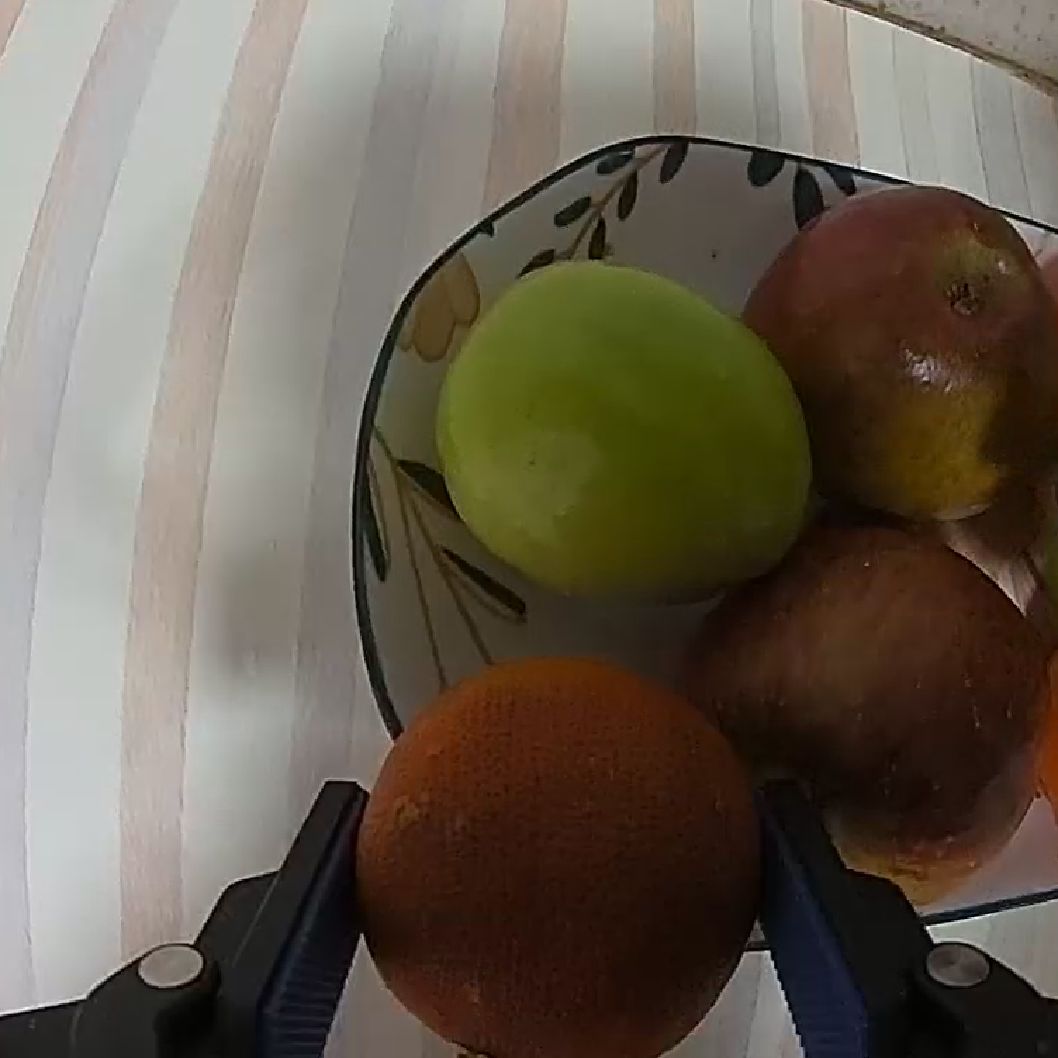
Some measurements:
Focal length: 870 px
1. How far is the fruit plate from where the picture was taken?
roughly 16.4 cm
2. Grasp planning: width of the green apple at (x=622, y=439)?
roughly 5.6 cm
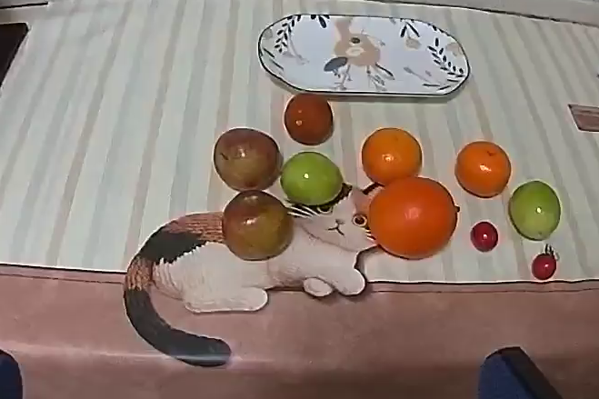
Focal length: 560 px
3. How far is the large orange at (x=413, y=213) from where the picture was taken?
roughly 50.7 cm
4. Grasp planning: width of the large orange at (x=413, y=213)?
roughly 8.4 cm
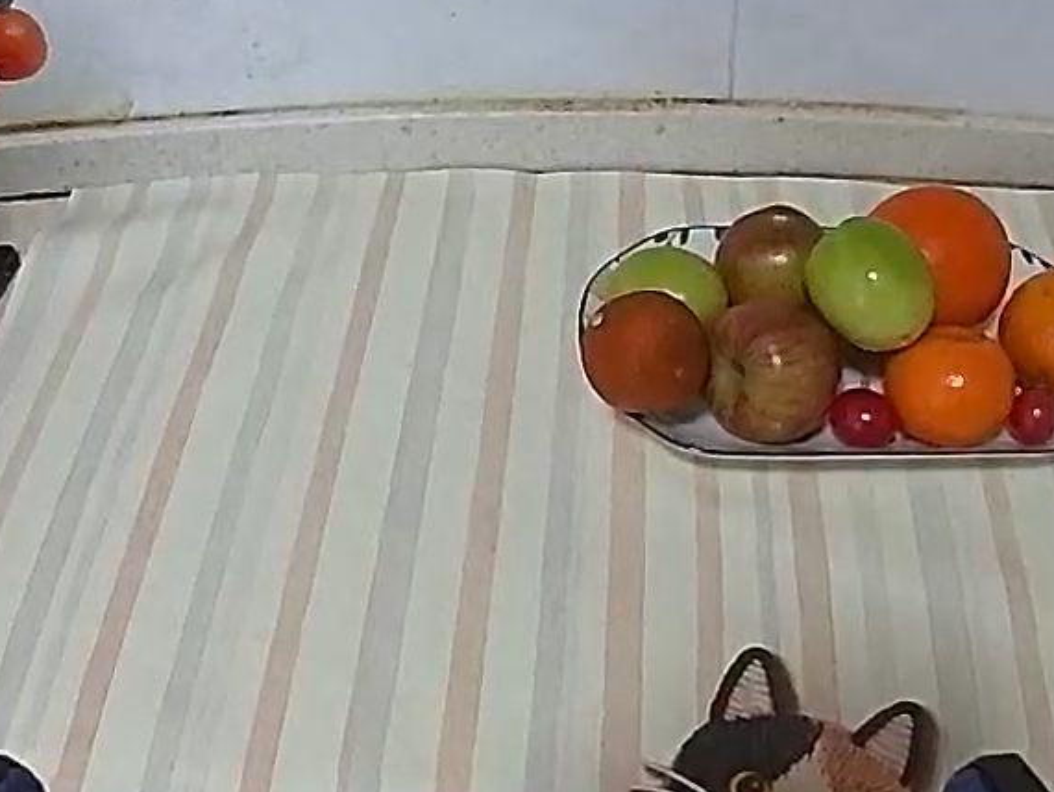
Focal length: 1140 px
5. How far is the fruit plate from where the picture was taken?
roughly 51.4 cm
